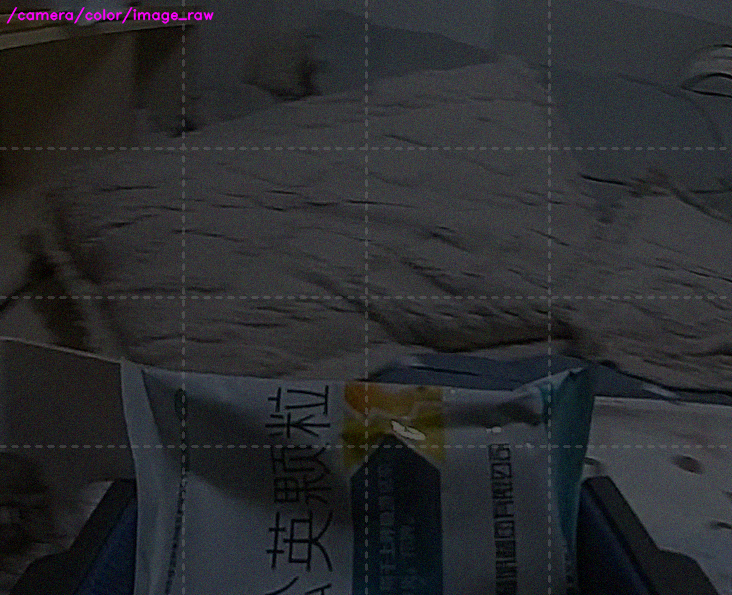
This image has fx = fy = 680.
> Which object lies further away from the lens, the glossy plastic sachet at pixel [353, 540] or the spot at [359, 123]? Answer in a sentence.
I think the spot at [359, 123].
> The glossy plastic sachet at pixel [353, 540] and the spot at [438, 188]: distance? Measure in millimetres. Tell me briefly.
About 682 millimetres, straight-line.
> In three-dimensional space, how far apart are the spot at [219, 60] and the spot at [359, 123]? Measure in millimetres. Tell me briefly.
About 605 millimetres apart.
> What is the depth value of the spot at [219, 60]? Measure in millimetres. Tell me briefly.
Somewhere near 1265 millimetres.
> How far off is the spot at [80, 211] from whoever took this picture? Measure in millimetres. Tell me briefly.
About 640 millimetres.
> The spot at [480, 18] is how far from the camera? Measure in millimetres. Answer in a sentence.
It's roughly 1205 millimetres from the lens.
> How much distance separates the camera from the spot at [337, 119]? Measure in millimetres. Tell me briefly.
802 millimetres, roughly.
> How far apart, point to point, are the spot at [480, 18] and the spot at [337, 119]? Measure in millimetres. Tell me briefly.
Around 569 millimetres, point to point.
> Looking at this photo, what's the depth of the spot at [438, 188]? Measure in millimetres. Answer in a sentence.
I'd say 763 millimetres.
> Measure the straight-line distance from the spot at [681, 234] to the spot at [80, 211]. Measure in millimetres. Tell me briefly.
Close to 710 millimetres.
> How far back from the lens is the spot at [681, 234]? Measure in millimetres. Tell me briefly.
About 807 millimetres from the camera.
